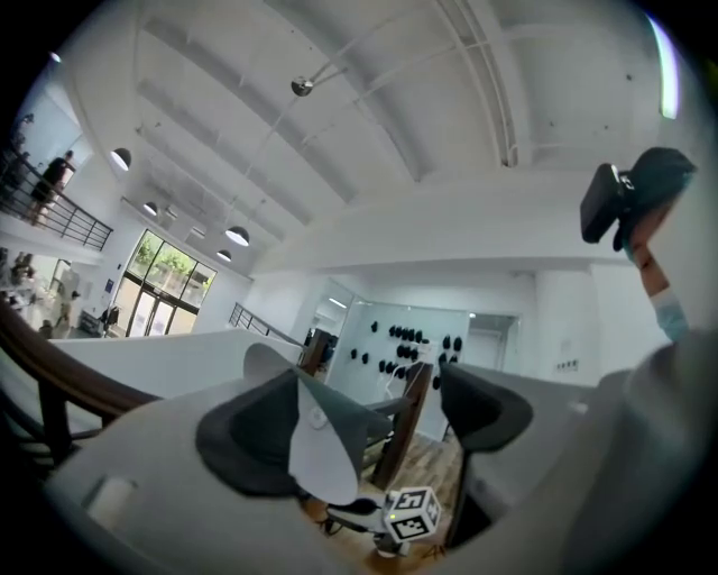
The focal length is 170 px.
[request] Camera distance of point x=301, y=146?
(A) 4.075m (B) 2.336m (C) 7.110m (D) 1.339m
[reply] B
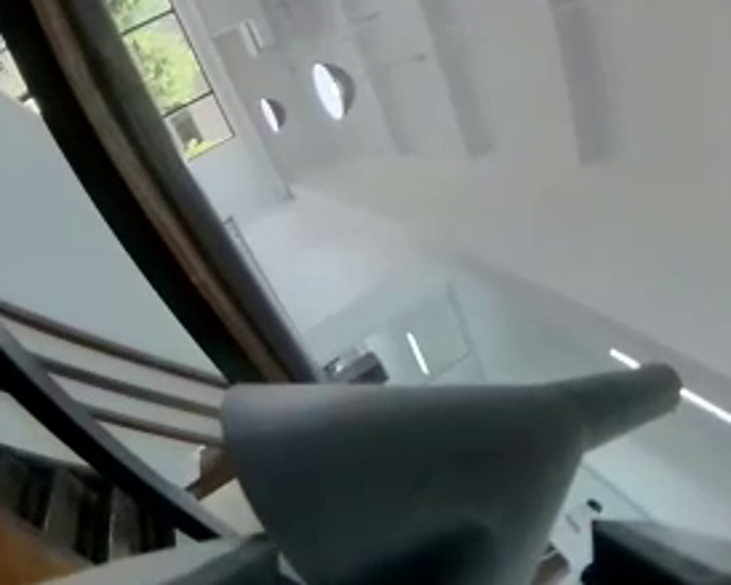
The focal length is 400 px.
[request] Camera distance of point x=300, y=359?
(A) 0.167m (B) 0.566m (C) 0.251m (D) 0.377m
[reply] D
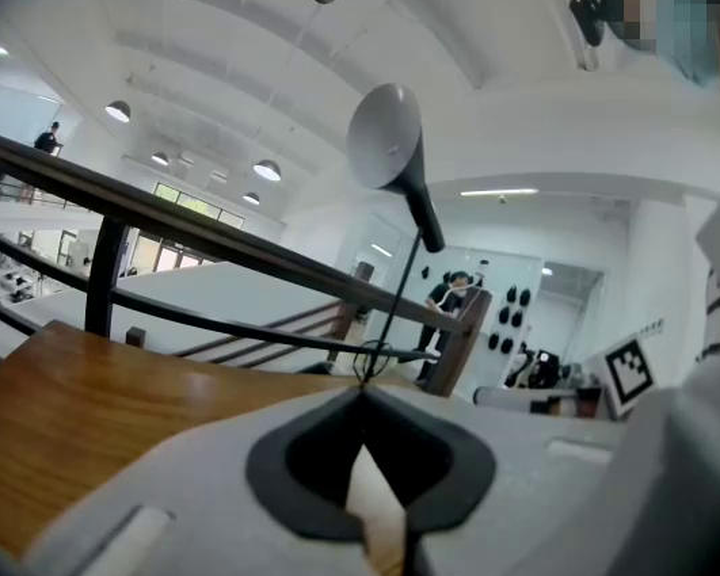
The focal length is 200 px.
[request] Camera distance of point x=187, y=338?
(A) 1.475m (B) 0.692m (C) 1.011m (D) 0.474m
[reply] A
